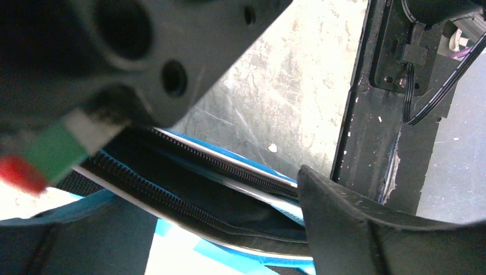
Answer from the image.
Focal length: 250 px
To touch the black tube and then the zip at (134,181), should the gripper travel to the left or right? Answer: Left.
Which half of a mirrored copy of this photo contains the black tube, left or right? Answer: Left.
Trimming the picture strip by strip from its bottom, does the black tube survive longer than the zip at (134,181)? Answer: Yes.
